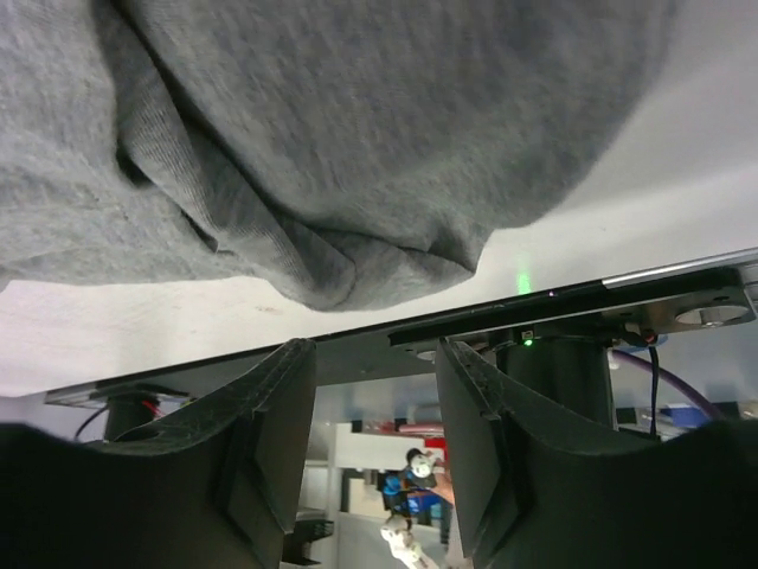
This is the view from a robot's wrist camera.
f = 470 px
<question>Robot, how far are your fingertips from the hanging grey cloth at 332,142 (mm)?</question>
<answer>77 millimeters</answer>
